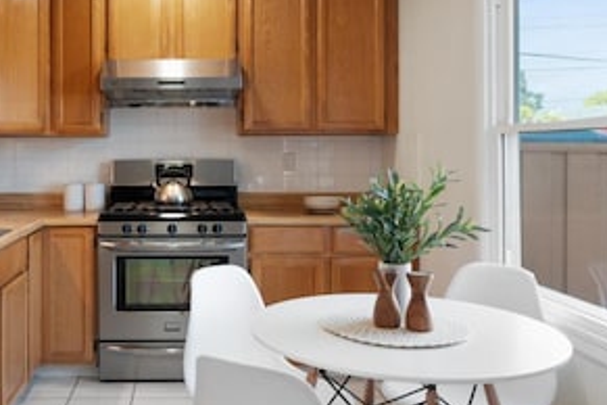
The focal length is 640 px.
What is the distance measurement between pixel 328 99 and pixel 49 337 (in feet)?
6.89

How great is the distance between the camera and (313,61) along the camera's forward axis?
12.5ft

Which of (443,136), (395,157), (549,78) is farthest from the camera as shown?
(395,157)

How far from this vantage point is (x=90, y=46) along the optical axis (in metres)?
3.52

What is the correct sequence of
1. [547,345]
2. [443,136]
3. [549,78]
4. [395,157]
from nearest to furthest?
[547,345] < [549,78] < [443,136] < [395,157]

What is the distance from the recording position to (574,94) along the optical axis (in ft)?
7.98

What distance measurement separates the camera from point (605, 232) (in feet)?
7.92

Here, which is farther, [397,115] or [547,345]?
[397,115]

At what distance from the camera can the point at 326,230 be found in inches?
144

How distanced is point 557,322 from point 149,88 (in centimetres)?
227

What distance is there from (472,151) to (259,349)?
1.33m

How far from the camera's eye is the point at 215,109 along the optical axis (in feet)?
13.2

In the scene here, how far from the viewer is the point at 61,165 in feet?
12.6

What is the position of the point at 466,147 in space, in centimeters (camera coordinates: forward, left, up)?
(308, -71, 26)

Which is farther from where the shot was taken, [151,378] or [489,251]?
[151,378]

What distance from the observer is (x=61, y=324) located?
11.0 feet

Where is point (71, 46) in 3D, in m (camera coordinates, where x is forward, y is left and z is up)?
(3.50, 1.36, 0.91)

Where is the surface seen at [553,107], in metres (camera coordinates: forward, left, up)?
(2.56, -0.90, 0.36)

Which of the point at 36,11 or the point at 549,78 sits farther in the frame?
the point at 36,11

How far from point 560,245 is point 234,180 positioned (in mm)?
1975

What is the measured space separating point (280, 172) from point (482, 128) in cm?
153

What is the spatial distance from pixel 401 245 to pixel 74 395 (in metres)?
2.14

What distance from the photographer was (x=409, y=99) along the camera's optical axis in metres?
3.74
